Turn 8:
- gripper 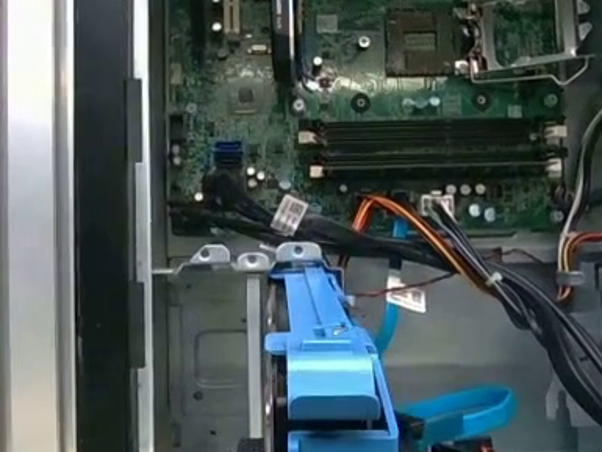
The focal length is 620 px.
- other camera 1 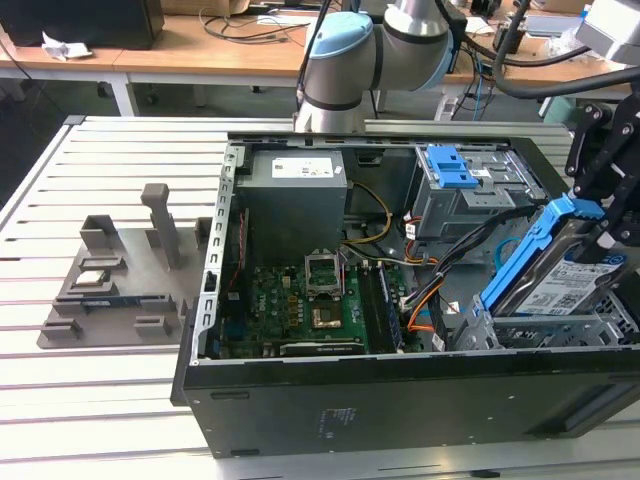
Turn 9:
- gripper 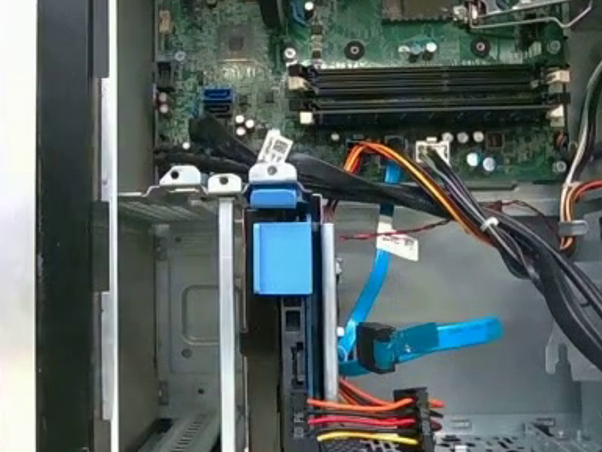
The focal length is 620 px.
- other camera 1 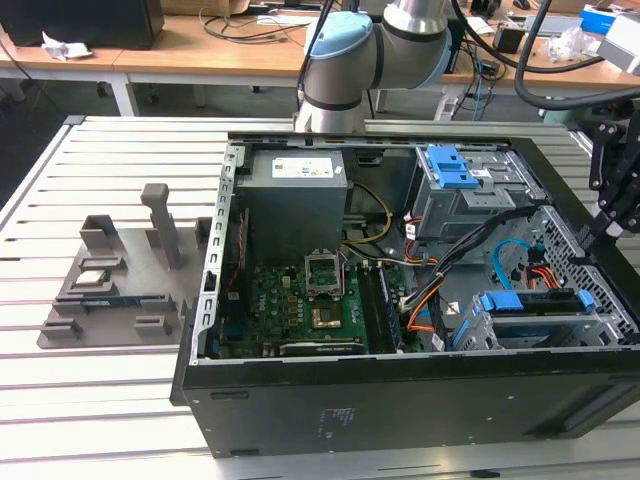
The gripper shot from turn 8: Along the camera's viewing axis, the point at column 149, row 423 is 0.227 meters out.
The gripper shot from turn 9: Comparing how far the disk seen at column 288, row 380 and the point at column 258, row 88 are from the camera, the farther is the point at column 258, row 88.
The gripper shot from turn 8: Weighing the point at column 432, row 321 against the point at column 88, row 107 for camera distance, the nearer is the point at column 88, row 107.
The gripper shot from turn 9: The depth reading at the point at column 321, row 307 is 0.237 meters.
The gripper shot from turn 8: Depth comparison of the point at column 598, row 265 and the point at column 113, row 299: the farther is the point at column 598, row 265.
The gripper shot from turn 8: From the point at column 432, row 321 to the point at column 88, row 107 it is 0.259 meters.
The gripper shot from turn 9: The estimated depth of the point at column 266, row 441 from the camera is 0.226 meters.
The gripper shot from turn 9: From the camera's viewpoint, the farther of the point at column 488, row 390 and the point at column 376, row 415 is the point at column 488, row 390.
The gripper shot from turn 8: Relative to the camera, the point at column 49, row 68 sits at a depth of 0.405 meters.
